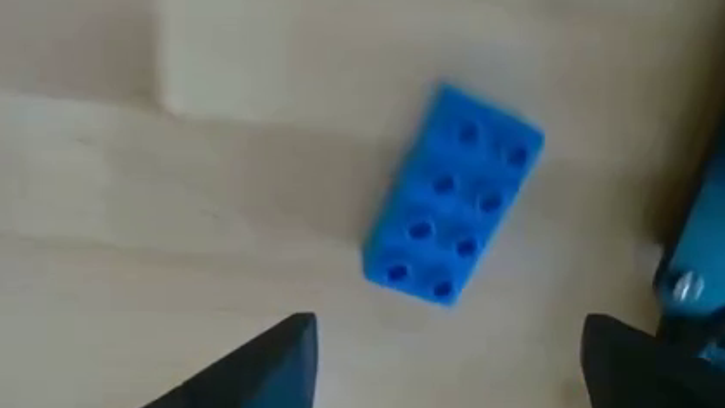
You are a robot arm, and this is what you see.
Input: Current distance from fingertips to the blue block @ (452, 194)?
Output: The blue block @ (452, 194) is 82mm away.
